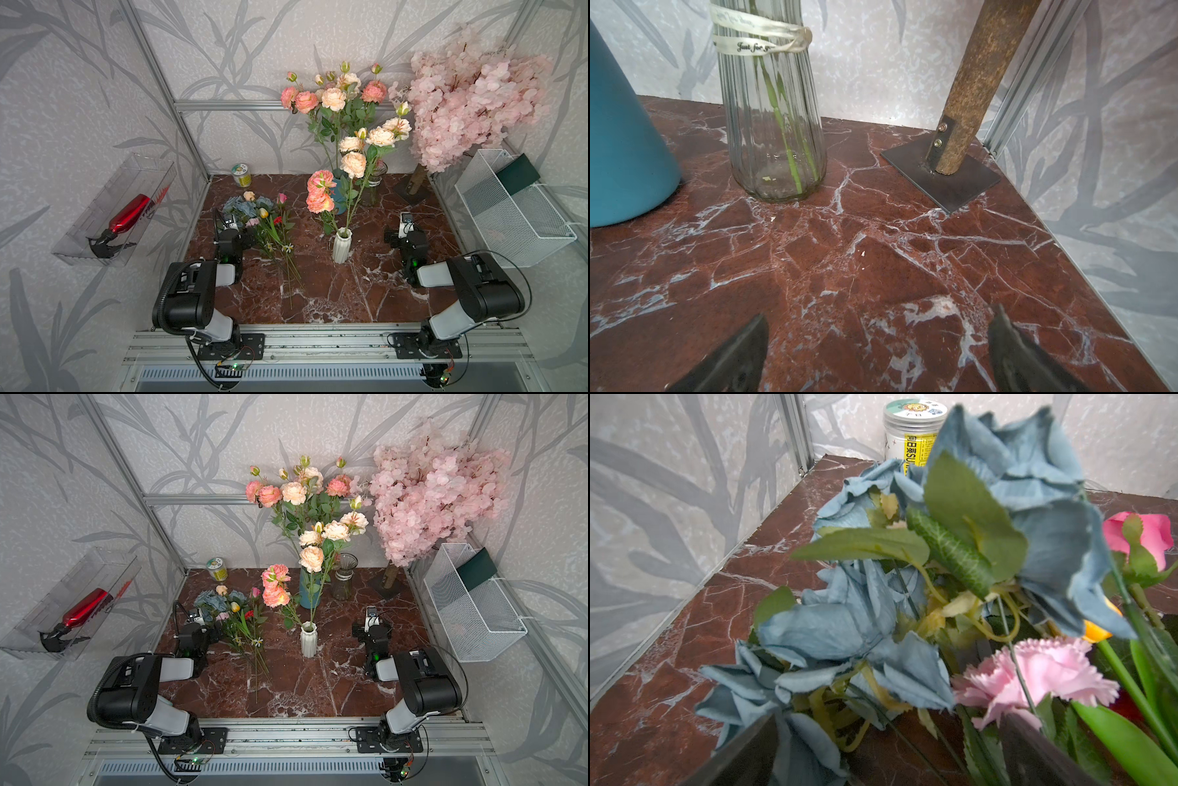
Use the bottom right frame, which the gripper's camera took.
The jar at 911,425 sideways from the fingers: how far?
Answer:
1.1 inches to the right
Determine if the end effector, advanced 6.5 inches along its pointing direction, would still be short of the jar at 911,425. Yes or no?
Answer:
yes
